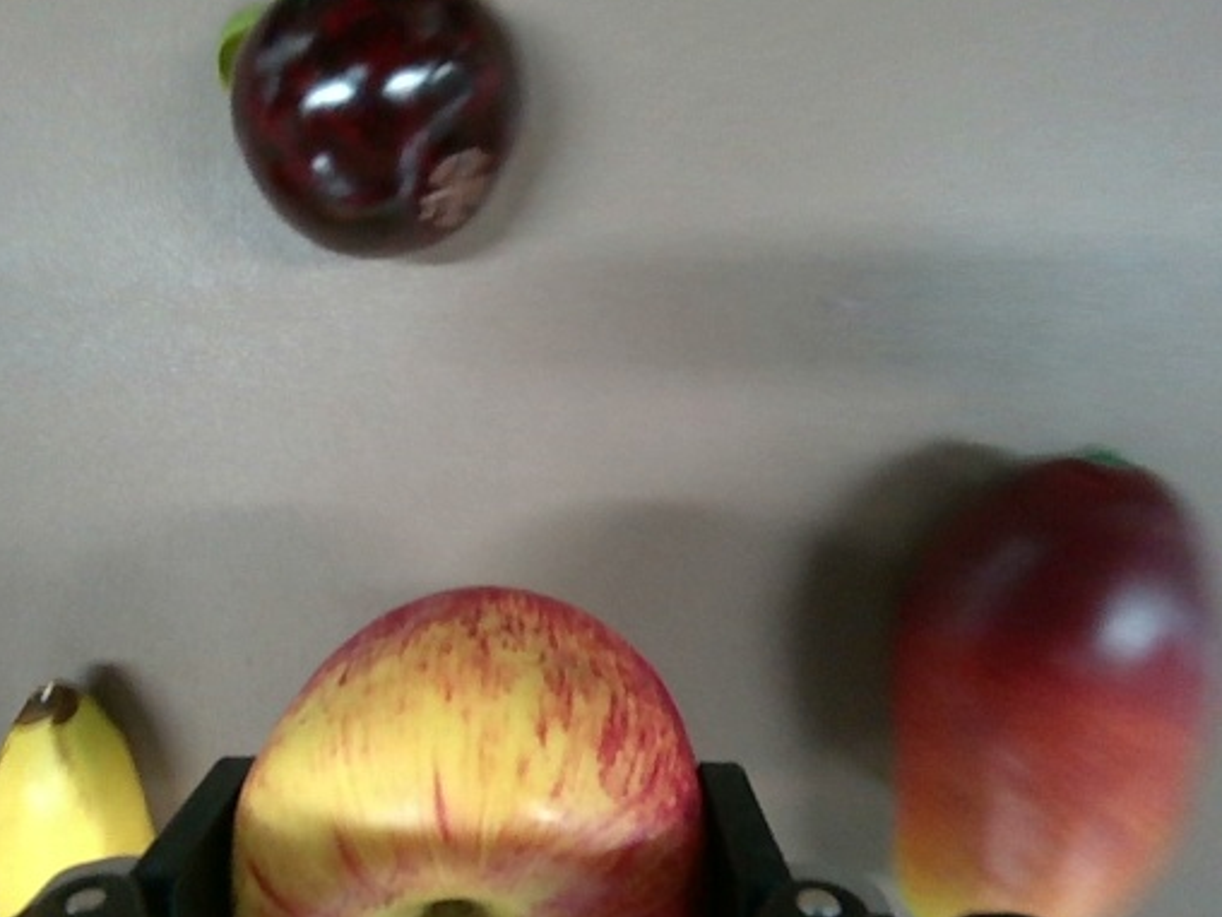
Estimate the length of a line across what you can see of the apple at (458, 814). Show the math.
True span ≈ 6.3 cm
Endpoints: (236, 814), (701, 814)
Span in the image = 701 - 236 = 465 px
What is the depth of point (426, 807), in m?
0.115
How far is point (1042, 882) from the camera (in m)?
0.206
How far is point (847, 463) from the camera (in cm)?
23.9
